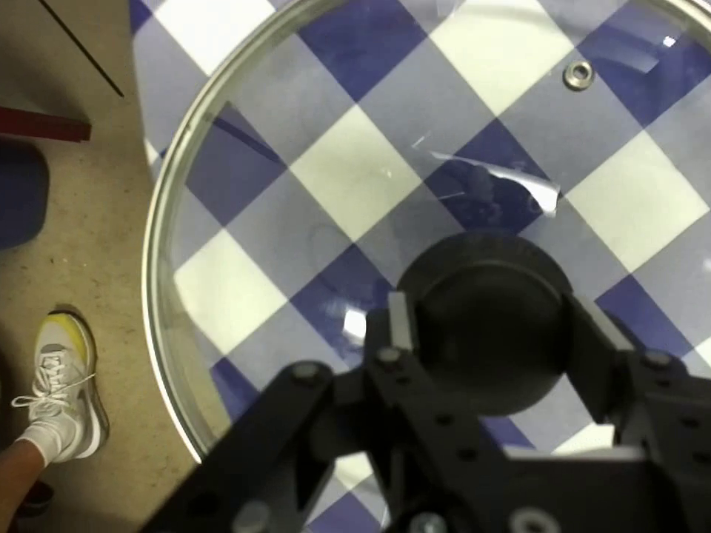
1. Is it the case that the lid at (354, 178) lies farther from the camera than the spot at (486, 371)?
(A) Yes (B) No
A
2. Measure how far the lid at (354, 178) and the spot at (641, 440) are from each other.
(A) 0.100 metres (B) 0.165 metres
B
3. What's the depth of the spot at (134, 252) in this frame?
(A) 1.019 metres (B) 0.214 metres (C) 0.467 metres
A
